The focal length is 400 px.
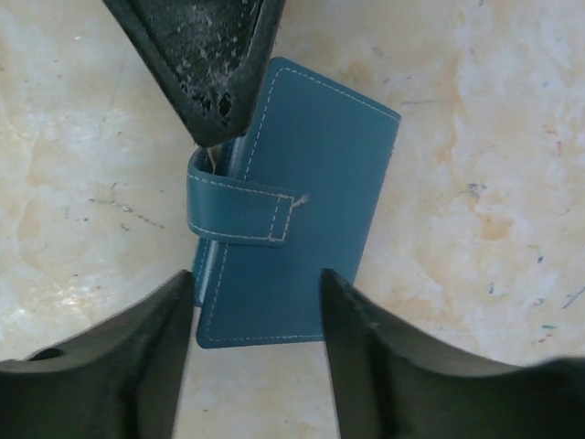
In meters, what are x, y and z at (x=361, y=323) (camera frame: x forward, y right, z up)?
(0.094, 0.016, -0.025)

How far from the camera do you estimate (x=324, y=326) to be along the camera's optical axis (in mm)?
159

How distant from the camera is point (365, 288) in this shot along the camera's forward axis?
20.4cm

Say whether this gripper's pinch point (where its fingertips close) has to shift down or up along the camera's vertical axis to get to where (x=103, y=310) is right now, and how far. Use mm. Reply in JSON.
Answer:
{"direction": "down", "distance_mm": 19}

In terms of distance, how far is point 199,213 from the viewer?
12.5 centimetres

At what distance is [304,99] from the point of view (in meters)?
0.135

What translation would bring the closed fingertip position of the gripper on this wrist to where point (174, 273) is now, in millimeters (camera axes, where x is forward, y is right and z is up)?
(27, -40, -3)

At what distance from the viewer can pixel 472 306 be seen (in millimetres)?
224

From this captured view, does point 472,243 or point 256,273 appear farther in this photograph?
point 472,243

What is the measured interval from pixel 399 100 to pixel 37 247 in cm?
17.5

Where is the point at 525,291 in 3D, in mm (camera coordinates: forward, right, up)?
(233, 133, -41)

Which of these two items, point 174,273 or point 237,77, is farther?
point 174,273

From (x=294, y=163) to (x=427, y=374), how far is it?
3.63 inches

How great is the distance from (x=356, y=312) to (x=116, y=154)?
0.389 ft

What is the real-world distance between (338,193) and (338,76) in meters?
0.061

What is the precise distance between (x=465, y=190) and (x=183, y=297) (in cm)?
15.6

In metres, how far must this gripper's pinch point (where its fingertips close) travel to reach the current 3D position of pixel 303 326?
0.029

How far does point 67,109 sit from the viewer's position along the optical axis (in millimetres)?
152

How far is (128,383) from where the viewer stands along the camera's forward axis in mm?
74

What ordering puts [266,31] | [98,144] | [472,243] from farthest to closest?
[472,243] → [98,144] → [266,31]

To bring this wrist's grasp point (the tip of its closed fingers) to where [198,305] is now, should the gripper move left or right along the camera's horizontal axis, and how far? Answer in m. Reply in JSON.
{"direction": "left", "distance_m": 0.020}

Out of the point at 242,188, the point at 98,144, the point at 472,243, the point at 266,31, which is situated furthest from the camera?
the point at 472,243

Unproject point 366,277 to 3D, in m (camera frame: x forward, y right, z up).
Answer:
(0.202, 0.037, -0.029)

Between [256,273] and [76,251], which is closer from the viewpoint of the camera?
[256,273]

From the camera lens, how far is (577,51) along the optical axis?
21.3 centimetres

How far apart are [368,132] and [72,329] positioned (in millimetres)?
151

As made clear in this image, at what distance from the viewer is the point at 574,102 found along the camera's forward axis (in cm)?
21.8
